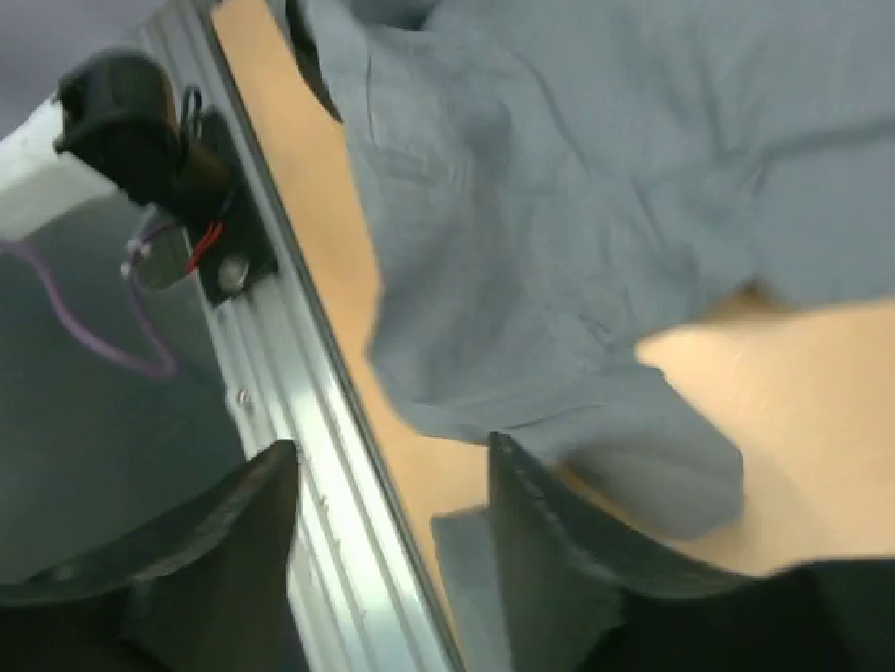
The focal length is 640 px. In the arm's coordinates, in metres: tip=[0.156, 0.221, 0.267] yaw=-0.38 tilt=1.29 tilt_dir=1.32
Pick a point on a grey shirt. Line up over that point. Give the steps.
Grey shirt: at (575, 185)
Where the gripper would land: (592, 551)
Gap right in the picture ≈ 0.019 m, after correcting for the viewing angle (in raw pixels, the point is left of the landing spot)
Gap up in the picture ≈ 0.231 m
Picture right, in the arm's axes = (cos(yaw), sin(yaw)) = (cos(-0.38), sin(-0.38)) = (0.929, -0.371)
Picture up, in the arm's axes = (-sin(yaw), cos(yaw)) = (0.371, 0.929)
Move = gap right * picture right + gap up * picture up = 0.019 * (0.929, -0.371) + 0.231 * (0.371, 0.929) = (0.103, 0.208) m
New position = tip + move = (0.156, 0.221) + (0.103, 0.208) = (0.259, 0.429) m
Length of the move = sqrt(0.103^2 + 0.208^2) = 0.232 m
Lined up before the move (within 0.02 m)? 0.232 >= 0.02, so no
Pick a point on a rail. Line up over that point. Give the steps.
Rail: at (318, 462)
Where the gripper would land: (592, 551)
Gap right in the picture ≈ -0.181 m
Gap up in the picture ≈ 0.071 m
Picture right, in the arm's axes = (cos(yaw), sin(yaw)) = (cos(-0.38), sin(-0.38)) = (0.929, -0.371)
Picture up, in the arm's axes = (-sin(yaw), cos(yaw)) = (0.371, 0.929)
Move = gap right * picture right + gap up * picture up = -0.181 * (0.929, -0.371) + 0.071 * (0.371, 0.929) = (-0.142, 0.133) m
New position = tip + move = (0.156, 0.221) + (-0.142, 0.133) = (0.014, 0.354) m
Length of the move = sqrt((-0.142)^2 + 0.133^2) = 0.195 m
Lined up before the move (within 0.02 m)? 0.195 >= 0.02, so no
